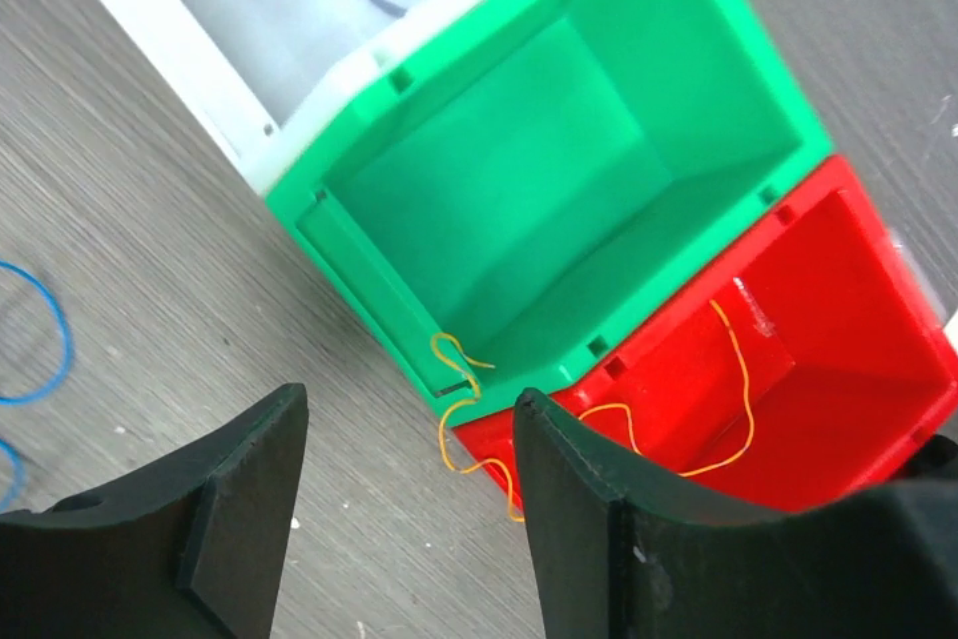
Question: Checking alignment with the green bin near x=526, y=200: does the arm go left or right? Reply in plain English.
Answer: To grasp the green bin near x=526, y=200, the jaws have to slide right.

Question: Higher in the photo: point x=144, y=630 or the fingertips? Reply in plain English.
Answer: In the photo, the fingertips appear higher than point x=144, y=630.

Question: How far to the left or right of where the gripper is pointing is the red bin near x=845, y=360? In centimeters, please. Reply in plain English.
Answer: The sideways correction needed to align the end effector with the red bin near x=845, y=360 is 21.1 centimeters right.

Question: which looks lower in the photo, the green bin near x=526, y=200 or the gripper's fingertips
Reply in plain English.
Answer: In the photo, the gripper's fingertips appear lower than the green bin near x=526, y=200.

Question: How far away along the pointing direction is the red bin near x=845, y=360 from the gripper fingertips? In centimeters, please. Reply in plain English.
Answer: Only counting the approach direction, the red bin near x=845, y=360 is forward of the fingertip plane by 8.2 centimeters.

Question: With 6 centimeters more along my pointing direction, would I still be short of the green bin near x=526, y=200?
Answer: yes

